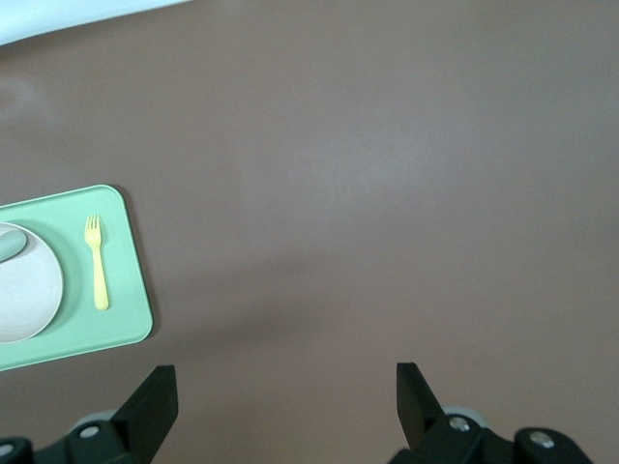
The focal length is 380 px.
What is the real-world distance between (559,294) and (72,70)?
2.887 feet

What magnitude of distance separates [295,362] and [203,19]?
0.579m

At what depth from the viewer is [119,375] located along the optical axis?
63.6 centimetres

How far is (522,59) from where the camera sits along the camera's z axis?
23.24 inches

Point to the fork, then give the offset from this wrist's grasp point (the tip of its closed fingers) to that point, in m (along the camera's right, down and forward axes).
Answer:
[98, 261], offset (-0.343, -0.014, 0.451)

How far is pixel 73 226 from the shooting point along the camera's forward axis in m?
0.612

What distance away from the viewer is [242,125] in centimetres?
60.3

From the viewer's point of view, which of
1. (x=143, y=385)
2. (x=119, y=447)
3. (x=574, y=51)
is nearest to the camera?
(x=119, y=447)

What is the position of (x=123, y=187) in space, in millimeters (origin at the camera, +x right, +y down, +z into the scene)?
(-310, -77, 612)

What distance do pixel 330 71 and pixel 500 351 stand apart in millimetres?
542

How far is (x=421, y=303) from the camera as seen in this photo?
2.036ft

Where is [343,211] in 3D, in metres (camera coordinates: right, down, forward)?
(0.052, -0.036, 0.611)

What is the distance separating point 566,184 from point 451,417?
2.081ft

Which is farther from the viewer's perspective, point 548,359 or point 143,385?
point 548,359

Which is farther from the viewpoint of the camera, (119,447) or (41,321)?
(41,321)

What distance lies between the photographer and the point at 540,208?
60.7 cm

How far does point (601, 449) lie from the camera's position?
635 mm

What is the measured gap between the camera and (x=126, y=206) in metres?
0.614
